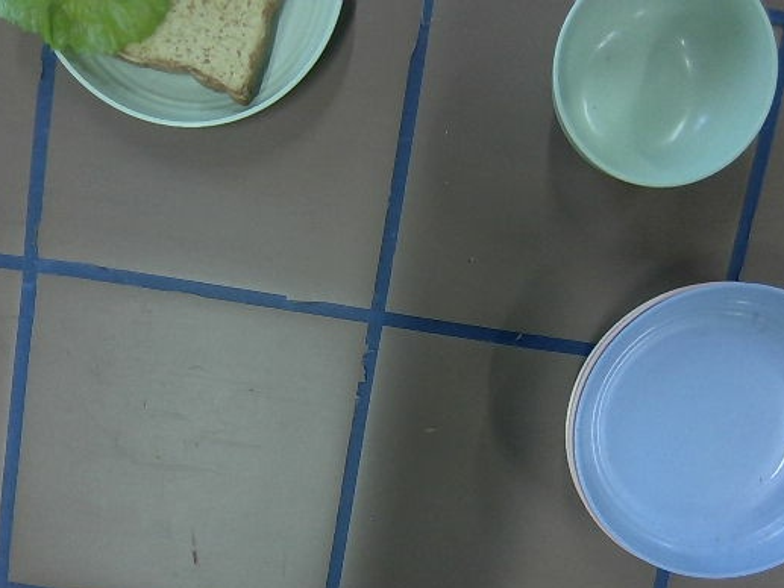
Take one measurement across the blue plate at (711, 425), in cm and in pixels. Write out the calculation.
Actual span ≈ 20.4 cm
Opposite edges: (711, 284), (711, 576)
Span in pixels = 576 − 284 = 292 px
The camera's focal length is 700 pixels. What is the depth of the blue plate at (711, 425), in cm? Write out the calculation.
Depth = focal length × actual span / span in pixels = 700 × 20.4 / 292 = 48.9 cm
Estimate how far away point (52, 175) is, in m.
0.479
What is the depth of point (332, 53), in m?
0.469
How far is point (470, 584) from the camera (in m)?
0.521
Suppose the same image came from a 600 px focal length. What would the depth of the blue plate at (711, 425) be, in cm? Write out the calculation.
Depth = focal length × actual span / span in pixels = 600 × 20.4 / 292 = 41.9 cm
